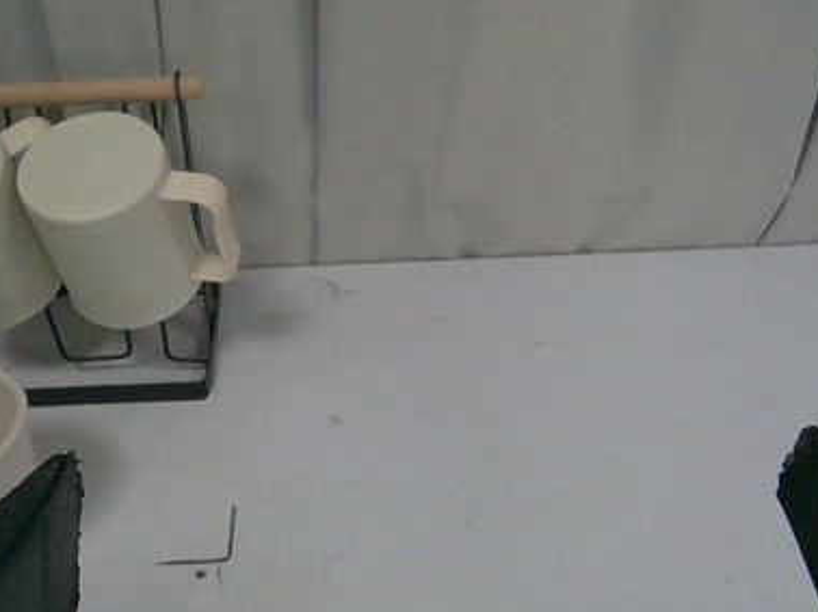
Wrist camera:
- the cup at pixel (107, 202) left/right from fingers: 11.6cm left
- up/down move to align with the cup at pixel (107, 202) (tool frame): 11.1cm down
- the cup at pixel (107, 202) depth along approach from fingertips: 29.8cm
